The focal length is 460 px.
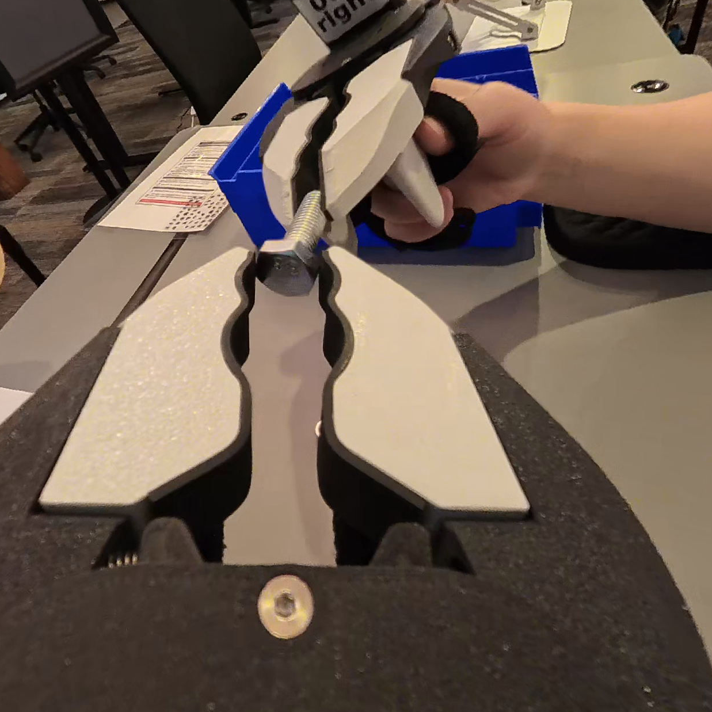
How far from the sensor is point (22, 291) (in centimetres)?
177.9

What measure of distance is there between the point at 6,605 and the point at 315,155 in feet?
0.50

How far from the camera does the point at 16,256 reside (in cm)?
95.1

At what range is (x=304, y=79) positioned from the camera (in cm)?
21.1

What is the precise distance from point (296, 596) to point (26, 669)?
0.03 meters

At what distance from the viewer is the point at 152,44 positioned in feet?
3.02

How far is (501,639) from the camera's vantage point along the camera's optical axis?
5.5cm

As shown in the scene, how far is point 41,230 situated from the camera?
2.10m

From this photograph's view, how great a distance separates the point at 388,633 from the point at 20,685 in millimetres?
36

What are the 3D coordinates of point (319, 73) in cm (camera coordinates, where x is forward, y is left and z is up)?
(20.4, 1.9, 13.8)

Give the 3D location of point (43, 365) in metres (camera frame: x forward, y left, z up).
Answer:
(0.436, 0.320, -0.007)

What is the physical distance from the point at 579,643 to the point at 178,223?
0.60 m

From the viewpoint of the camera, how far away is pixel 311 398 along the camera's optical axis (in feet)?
1.19

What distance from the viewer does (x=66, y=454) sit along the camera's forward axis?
67 mm

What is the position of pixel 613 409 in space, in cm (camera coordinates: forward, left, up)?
(32.6, -15.5, -2.7)

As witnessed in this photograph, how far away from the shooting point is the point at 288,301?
17.01 inches

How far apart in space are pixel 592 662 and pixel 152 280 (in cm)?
51.9
